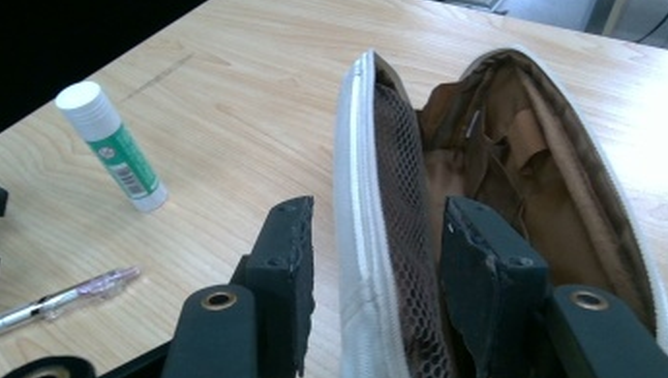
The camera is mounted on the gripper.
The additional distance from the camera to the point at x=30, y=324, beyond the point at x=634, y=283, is 13.1 cm.
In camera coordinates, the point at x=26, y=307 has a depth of 25.9 cm.
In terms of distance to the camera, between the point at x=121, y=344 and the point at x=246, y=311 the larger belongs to the point at x=121, y=344.
